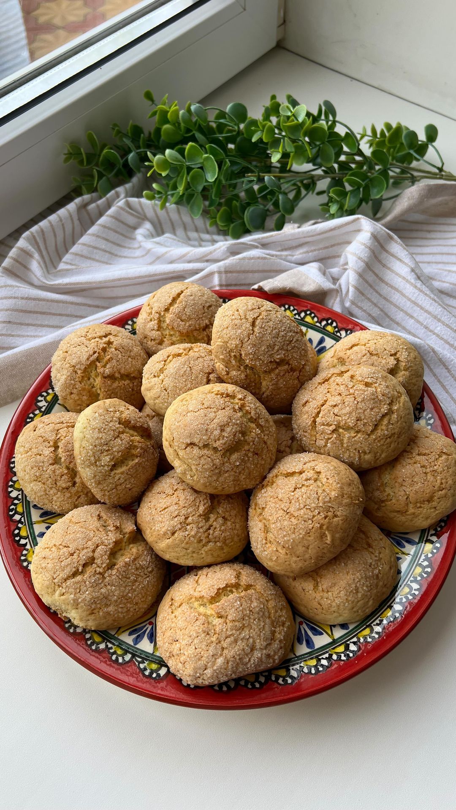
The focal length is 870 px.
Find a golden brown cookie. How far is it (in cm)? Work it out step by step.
Position in the image: (223, 624)
Endpoints: (156, 638), (290, 611)
Size in the image = √((290 − 156)² + (638 − 611)²) = 137 px
True size ≈ 7.4 cm
Depth = focal length × true size / size in the image = 870 × 7.4 / 137 = 47.0 cm
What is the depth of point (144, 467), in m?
0.504
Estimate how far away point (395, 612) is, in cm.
49.1
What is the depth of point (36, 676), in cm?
53.0
